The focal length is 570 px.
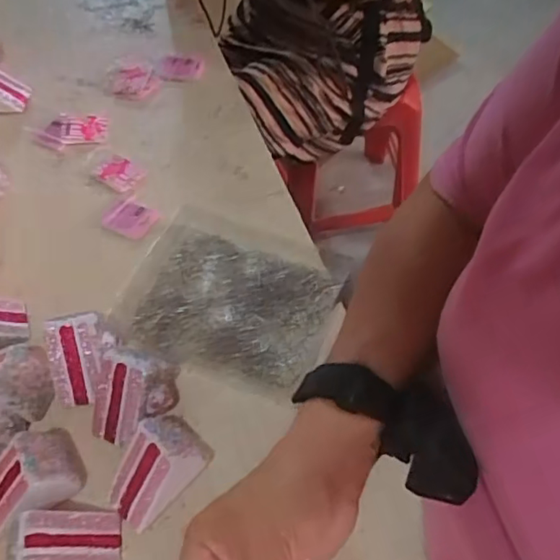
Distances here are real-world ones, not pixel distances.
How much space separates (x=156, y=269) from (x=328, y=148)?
0.752 meters

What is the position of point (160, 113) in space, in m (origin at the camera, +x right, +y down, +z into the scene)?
(-0.178, -0.248, 0.856)

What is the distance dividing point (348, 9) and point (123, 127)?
2.143ft

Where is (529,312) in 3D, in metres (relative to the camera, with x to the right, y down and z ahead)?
(0.118, 0.015, 0.272)

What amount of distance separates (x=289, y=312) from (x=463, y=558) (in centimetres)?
30.8

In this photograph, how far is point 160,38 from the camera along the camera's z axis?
42.23 inches

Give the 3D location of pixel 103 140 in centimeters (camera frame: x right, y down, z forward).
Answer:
(-25.1, -19.9, 81.7)

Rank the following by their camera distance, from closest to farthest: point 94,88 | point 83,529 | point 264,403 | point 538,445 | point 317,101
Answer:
point 538,445 → point 83,529 → point 264,403 → point 94,88 → point 317,101

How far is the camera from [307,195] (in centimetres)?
154.7

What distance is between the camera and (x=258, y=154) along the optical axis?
815 mm

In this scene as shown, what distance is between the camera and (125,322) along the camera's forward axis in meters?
0.627

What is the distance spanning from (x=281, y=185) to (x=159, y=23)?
21.09 inches

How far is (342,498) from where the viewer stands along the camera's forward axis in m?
0.305

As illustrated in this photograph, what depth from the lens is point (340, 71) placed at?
120.4 cm

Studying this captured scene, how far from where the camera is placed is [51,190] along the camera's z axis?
2.449 ft

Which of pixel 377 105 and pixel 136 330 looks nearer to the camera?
pixel 136 330

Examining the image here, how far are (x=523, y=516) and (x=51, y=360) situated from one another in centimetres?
45.0

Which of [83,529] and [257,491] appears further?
[83,529]

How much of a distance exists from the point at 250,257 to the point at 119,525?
31.9cm

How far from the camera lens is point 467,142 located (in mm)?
375

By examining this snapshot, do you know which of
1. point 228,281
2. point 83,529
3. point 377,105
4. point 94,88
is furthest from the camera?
point 377,105

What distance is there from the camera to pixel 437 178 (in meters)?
0.393

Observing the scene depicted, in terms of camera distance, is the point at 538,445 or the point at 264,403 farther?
the point at 264,403
